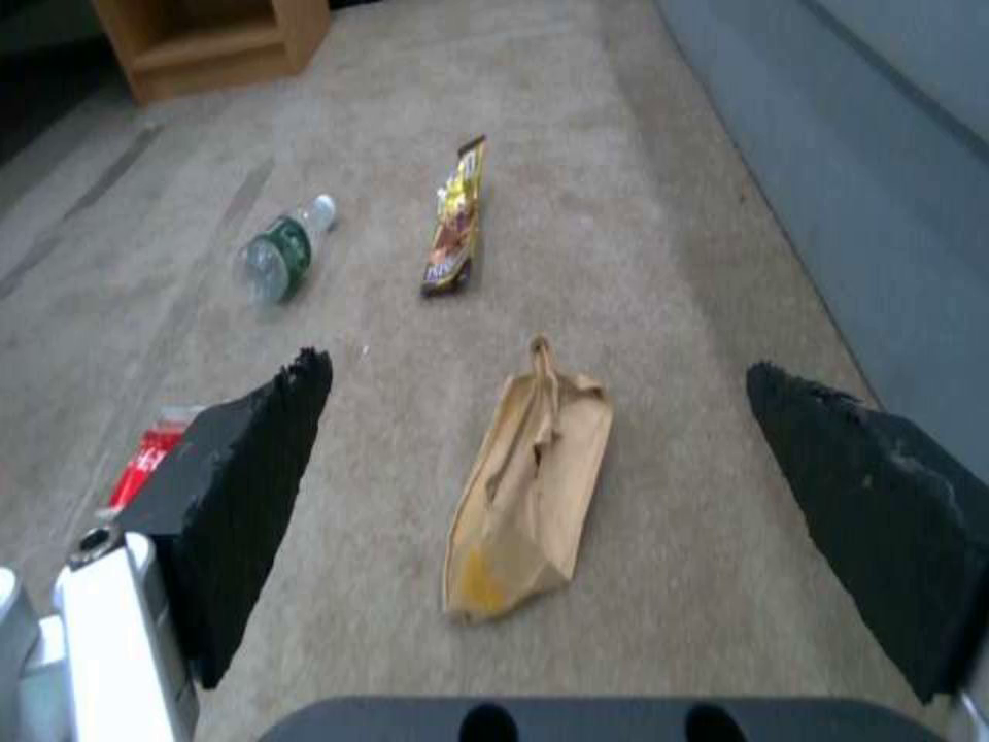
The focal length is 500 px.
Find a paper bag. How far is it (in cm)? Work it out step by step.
Pixel: (527, 492)
Opposite edges: (472, 470), (591, 501)
Apparent span = √((591 - 472)² + (501 - 470)²) = 123 px
Physical span ≈ 9.8 cm
Depth = focal length · physical span / apparent span = 500 · 9.8 / 123 = 39.8 cm
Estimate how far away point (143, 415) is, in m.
0.556
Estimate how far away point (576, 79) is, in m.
0.922
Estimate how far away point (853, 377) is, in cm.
45.2
